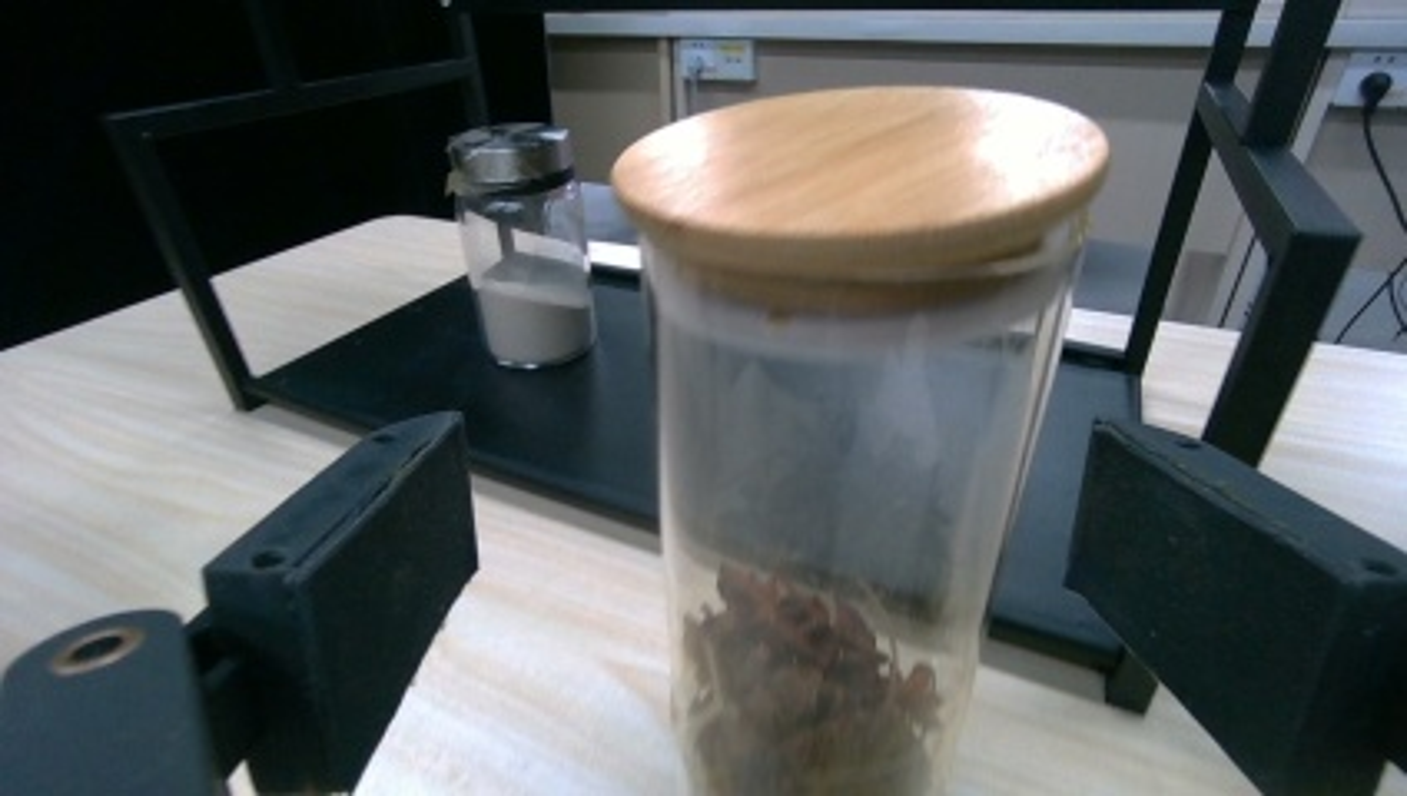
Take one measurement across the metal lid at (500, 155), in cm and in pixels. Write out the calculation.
Actual span: about 5.0 cm
Opposite edges: (453, 160), (569, 150)
Span in pixels = sqrt((569 - 453)^2 + (160 - 150)^2) = 116 px
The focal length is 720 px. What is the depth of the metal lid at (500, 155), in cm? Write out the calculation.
Distance = focal length * actual span / span in pixels = 720 * 5.0 / 116 = 31.0 cm
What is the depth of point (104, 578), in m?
0.254
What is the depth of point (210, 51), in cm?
97.9
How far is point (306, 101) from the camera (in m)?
0.345
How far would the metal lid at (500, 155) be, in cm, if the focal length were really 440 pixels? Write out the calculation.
Distance = focal length * actual span / span in pixels = 440 * 5.0 / 116 = 19.0 cm
